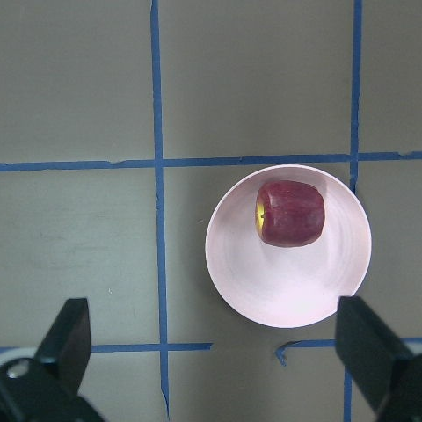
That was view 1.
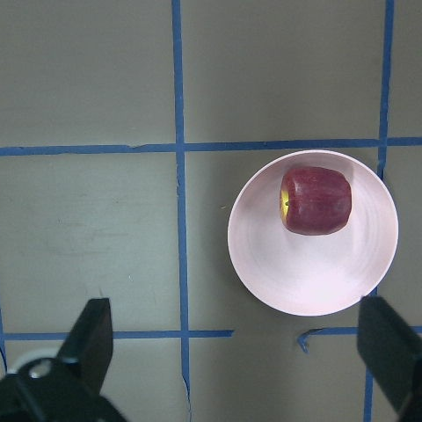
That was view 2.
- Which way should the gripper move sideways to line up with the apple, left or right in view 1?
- Right
